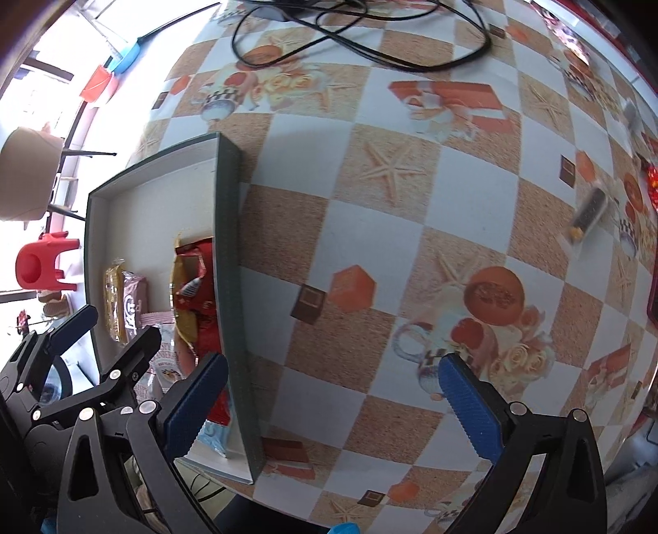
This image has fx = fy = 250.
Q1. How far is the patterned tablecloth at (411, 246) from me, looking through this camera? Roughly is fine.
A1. 20 cm.

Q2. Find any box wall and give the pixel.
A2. (230, 287)

